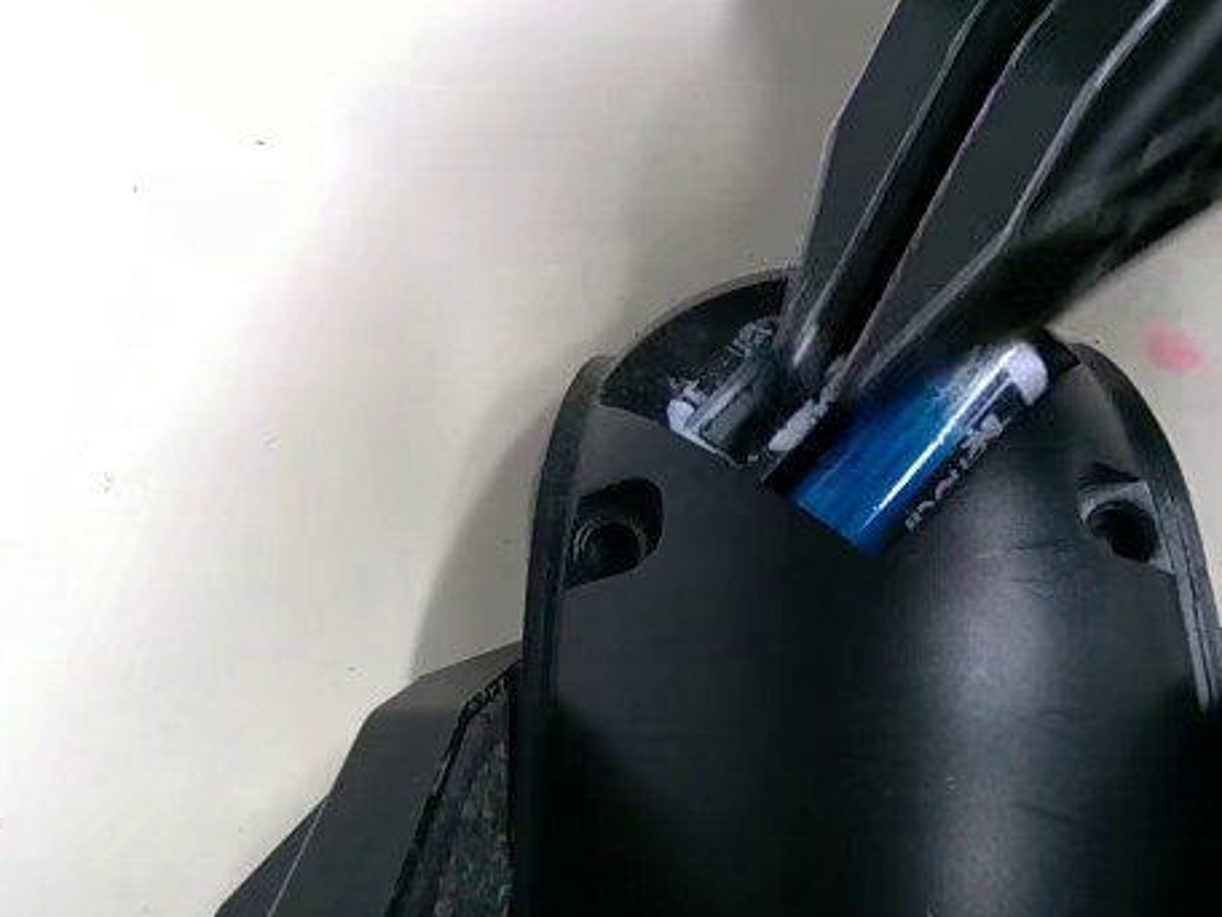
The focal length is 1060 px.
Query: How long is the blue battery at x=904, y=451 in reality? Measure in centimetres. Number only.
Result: 2.1
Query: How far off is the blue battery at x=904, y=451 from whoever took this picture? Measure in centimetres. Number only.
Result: 8.6
